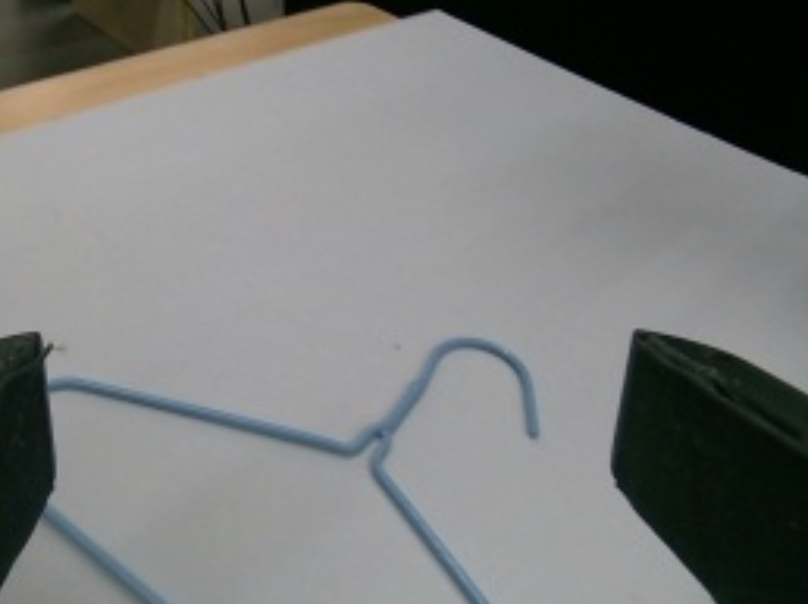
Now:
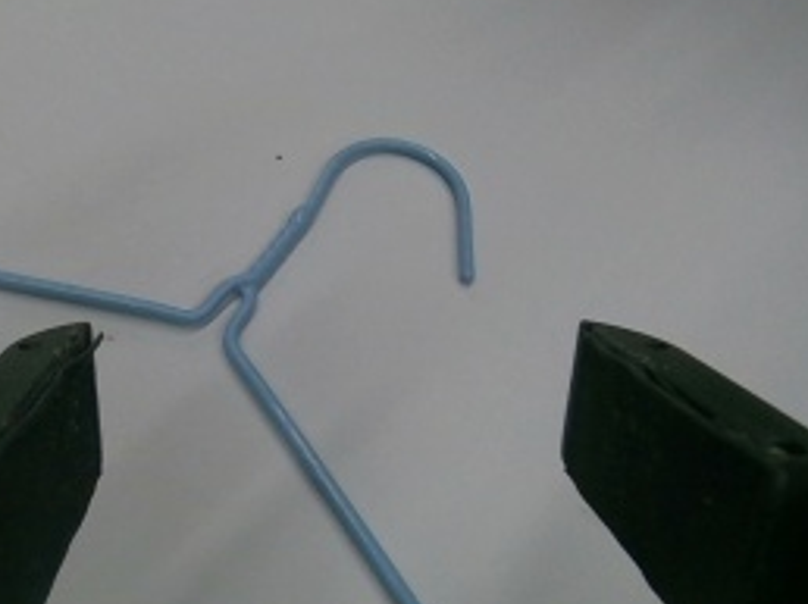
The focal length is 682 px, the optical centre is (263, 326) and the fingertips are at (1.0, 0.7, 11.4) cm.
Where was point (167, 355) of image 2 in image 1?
[333, 474]
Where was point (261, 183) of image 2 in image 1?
[386, 362]
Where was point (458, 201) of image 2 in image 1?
[524, 381]
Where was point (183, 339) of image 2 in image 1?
[344, 463]
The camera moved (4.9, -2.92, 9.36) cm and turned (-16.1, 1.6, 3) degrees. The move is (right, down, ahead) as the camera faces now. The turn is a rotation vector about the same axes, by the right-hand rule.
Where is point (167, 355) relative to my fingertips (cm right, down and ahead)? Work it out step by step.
Match in image 1: (333, 474)
Lens distortion: small
Without the rotation = (333, 474) rotated by (16.1, -1.6, -3) degrees = (315, 277)
Parallax in x = 315 − 167 = 148 px
Pixels from centre = 315 − 263 = 52 px
Depth = (focal length × move right − pixels from centre × move ahead) ÷ parallax = (682 × 4.9 − 52 × 9.36) ÷ 148 = (3341.8 − 486.72) ÷ 148 = 2855.08 ÷ 148 = 19.3 cm
Right of the camera = (x − centre x) × depth ÷ focal length = (167 − 263) × 19.3 ÷ 682 = -2.7 cm
Down from the camera = (y − centre y) × depth ÷ focal length = (355 − 326) × 19.3 ÷ 682 = 0.8 cm
Offset = (right, down, depth) − fingertips = (-2.7, 0.8, 19.3) − (1.0, 0.7, 11.4) = (-3.7, 0.1, 7.9) cm
Would closing now pinch that exact spot? no
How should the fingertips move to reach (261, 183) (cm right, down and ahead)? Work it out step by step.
Match in image 1: (386, 362)
Lens distortion: small
Without the rotation = (386, 362) rotated by (16.1, -1.6, -3) degrees = (366, 162)
Parallax in x = 366 − 261 = 105 px
Pixels from centre = 366 − 263 = 103 px
Depth = (focal length × move right − pixels from centre × move ahead) ÷ parallax = (682 × 4.9 − 103 × 9.36) ÷ 105 = (3341.8 − 964.08) ÷ 105 = 2377.72 ÷ 105 = 22.6 cm
Right of the camera = (x − centre x) × depth ÷ focal length = (261 − 263) × 22.6 ÷ 682 = -0.1 cm
Down from the camera = (y − centre y) × depth ÷ focal length = (183 − 326) × 22.6 ÷ 682 = -4.7 cm
Offset = (right, down, depth) − fingertips = (-0.1, -4.7, 22.6) − (1.0, 0.7, 11.4) = (-1.1, -5.4, 11.2) cm
Would closing now pinch that exact spot? no
